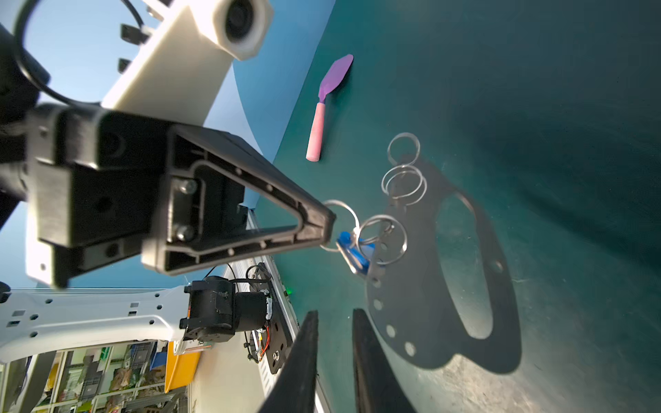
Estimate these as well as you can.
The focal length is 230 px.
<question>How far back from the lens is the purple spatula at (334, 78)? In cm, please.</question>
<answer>Its depth is about 44cm.</answer>
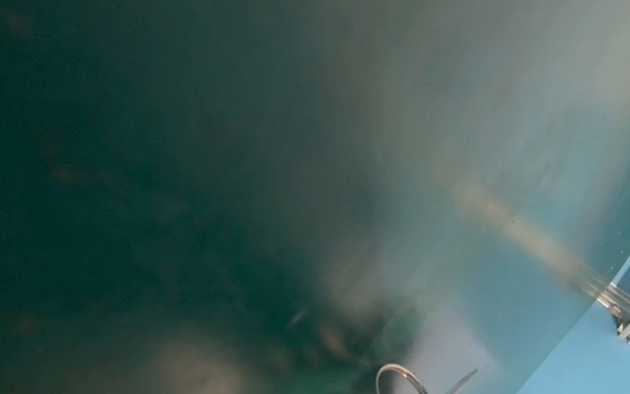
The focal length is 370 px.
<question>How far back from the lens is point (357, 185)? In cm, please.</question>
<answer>Its depth is about 6cm.</answer>
